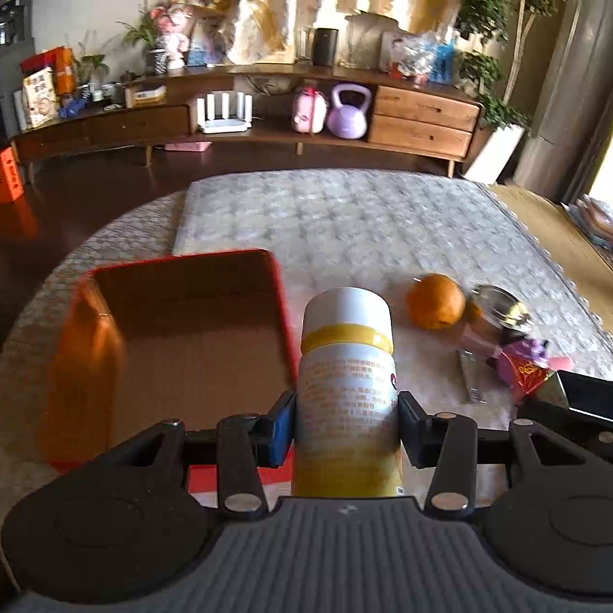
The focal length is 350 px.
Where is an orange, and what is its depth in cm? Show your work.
Position in the image: (435, 302)
Opposite edges: (406, 309), (464, 295)
Size in the image = √((464 - 406)² + (309 - 295)²) = 60 px
Actual size ≈ 5.8 cm
Depth = focal length × actual size / size in the image = 350 × 5.8 / 60 = 33.8 cm
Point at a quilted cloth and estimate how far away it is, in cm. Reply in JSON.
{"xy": [351, 227], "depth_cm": 45.9}
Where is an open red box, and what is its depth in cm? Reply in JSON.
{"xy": [280, 302], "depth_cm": 27.4}
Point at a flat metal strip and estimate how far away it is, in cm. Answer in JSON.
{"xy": [471, 377], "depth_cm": 31.6}
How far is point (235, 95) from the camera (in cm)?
145.3
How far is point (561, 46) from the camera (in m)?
1.168
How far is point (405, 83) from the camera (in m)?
1.401
